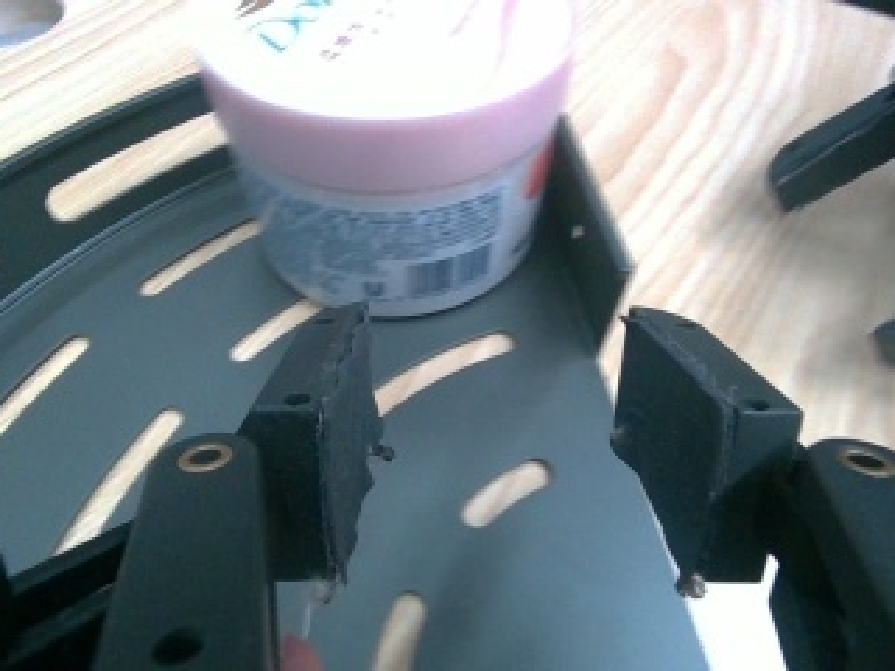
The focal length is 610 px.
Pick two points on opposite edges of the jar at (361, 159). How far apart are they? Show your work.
Actual size ~ 8.0 cm
Edge pixels: (236, 159), (549, 159)
Size in the image = 549 - 236 = 313 px
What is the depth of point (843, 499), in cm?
6.3
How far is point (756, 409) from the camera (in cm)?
7.6
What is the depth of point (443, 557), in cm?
14.4
